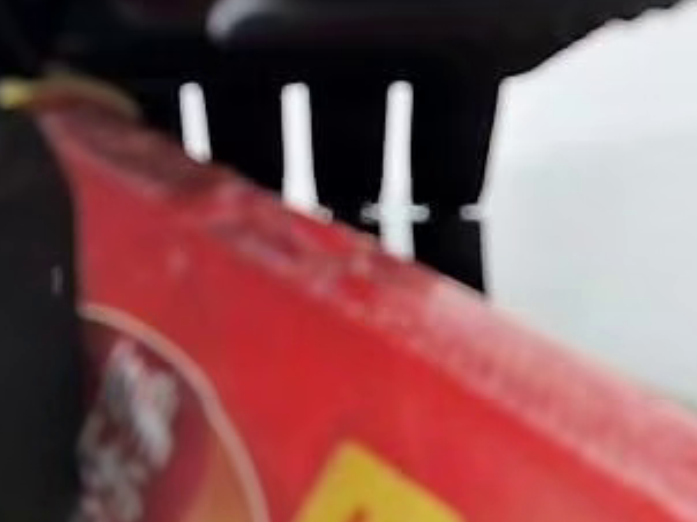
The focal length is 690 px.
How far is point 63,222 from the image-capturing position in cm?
6.7

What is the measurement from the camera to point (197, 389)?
0.075 metres

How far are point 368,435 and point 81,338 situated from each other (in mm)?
32

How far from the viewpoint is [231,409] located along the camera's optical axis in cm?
7.4

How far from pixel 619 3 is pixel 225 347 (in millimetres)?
52

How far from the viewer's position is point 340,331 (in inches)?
2.88

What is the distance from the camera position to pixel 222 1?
0.196ft

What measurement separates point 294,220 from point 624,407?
4.1 cm

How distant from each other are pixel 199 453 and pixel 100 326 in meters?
0.018

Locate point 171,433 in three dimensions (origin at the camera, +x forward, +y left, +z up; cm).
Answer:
(7.6, 1.9, -1.9)

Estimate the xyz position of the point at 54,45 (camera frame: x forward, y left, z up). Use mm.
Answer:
(67, 29, 21)

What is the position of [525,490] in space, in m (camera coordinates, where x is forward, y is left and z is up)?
(0.070, -0.017, -0.023)

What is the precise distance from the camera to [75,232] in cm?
7.1

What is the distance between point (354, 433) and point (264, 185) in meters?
0.049

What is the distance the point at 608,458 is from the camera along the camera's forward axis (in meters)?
0.071

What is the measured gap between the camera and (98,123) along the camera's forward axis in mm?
81

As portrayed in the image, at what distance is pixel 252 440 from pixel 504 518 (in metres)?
0.027

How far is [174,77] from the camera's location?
85 mm
